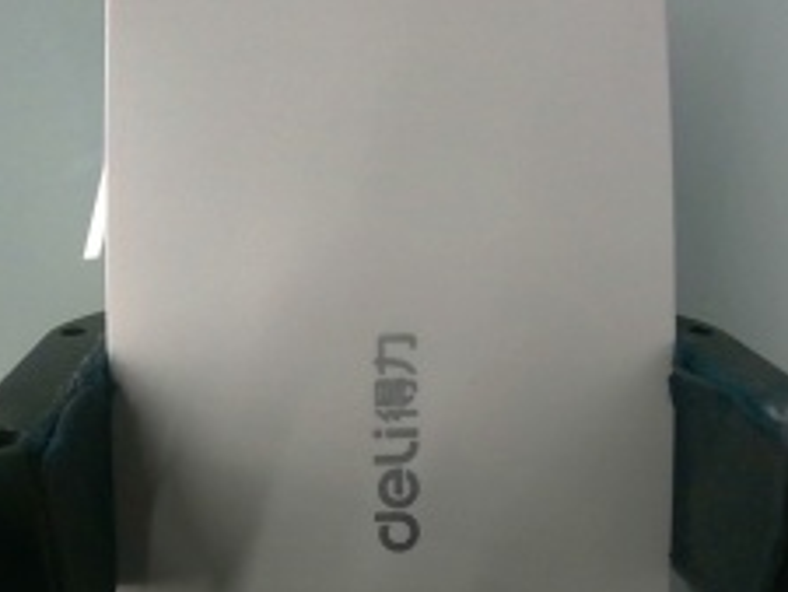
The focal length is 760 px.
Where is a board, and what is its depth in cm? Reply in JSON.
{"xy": [394, 253], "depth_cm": 8.3}
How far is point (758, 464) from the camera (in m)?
0.069
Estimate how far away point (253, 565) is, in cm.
8.7
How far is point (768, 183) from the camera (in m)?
0.112
